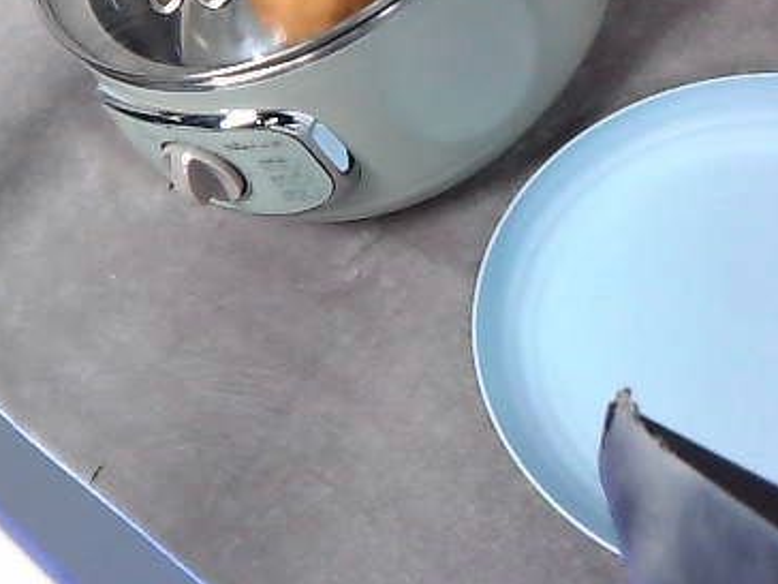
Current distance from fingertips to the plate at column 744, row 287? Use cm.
30.3 cm
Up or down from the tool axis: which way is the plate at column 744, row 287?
down
